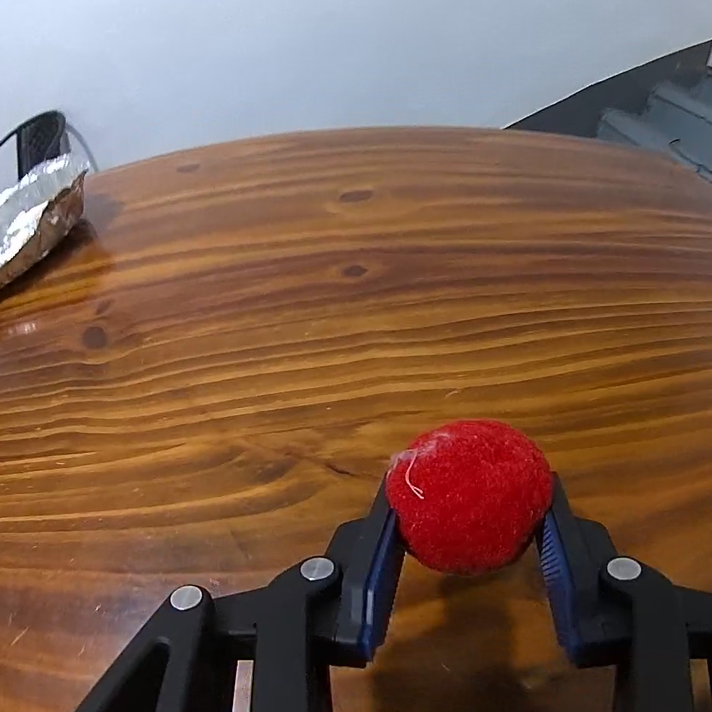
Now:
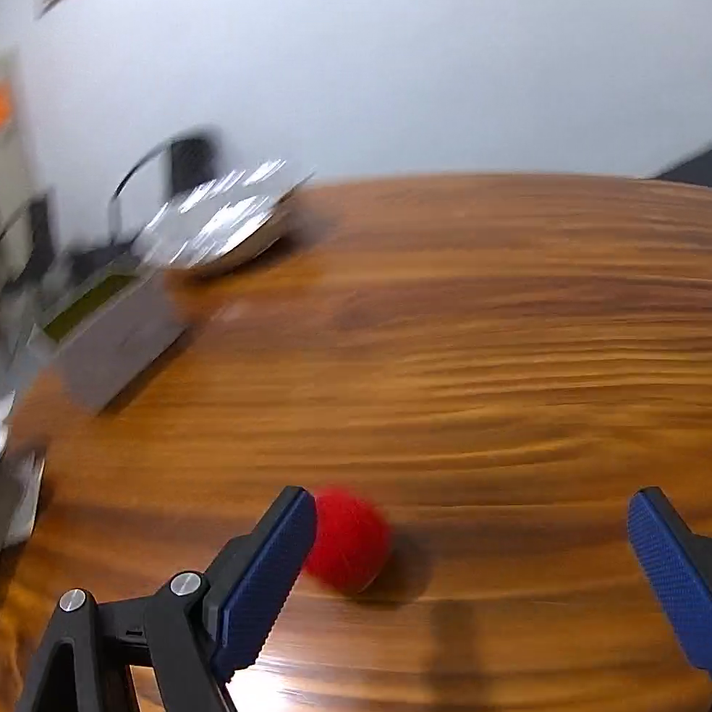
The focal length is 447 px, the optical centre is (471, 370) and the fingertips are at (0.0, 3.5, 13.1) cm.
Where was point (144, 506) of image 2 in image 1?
out of view
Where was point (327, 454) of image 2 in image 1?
[69, 505]
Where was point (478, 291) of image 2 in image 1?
[234, 281]
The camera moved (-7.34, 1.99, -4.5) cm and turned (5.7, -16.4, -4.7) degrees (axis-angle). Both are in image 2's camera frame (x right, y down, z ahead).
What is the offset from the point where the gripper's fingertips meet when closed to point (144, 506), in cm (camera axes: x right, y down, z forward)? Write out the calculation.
Match in image 1: out of view, so can't triangulate
Depth by eye: about 18.4 cm
Right of the camera: about -17.6 cm
Down from the camera: about 7.3 cm
Offset = (right, down, depth) - fingertips = (-17.6, 7.3, 18.4) - (0.0, 3.5, 13.1) = (-17.6, 3.8, 5.3) cm
Between the fingers? no
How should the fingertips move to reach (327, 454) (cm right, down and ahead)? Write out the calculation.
Match in image 1: (69, 505)
Lens distortion: too large to triangulate
Depth by eye: about 21.6 cm
Right of the camera: about -7.3 cm
Down from the camera: about 4.2 cm
Offset = (right, down, depth) - fingertips = (-7.3, 4.2, 21.6) - (0.0, 3.5, 13.1) = (-7.3, 0.7, 8.5) cm
Between the fingers? no
